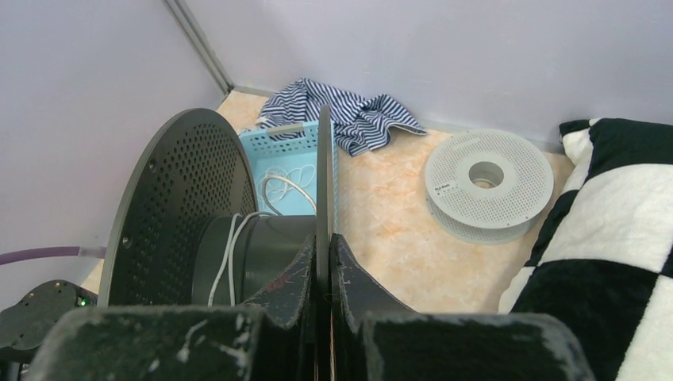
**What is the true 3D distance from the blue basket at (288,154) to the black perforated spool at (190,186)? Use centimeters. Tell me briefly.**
62.4 centimetres or so.

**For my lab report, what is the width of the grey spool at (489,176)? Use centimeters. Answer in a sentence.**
I'd put it at 19.3 centimetres.

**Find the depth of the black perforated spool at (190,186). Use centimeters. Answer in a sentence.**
It's 15.1 centimetres away.

